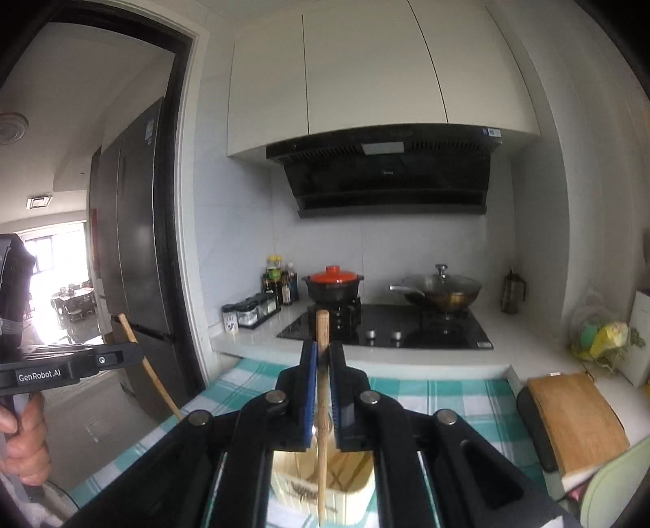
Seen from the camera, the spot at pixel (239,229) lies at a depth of 1060 millimetres.
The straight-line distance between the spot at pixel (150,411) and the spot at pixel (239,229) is 1419 millimetres.
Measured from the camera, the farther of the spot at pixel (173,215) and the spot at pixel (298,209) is the spot at pixel (298,209).
